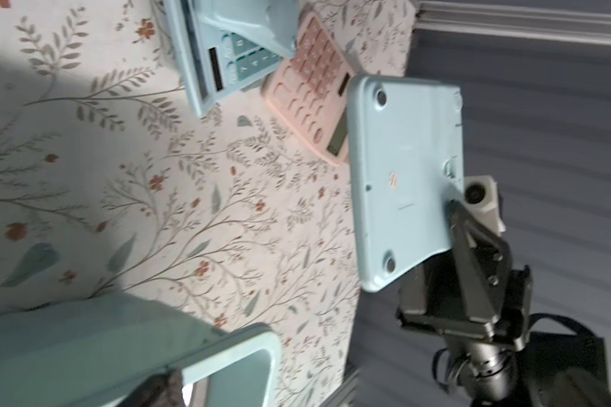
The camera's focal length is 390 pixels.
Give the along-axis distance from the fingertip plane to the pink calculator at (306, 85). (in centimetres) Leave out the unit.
37.6

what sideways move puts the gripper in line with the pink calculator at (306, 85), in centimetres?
left: 6.2

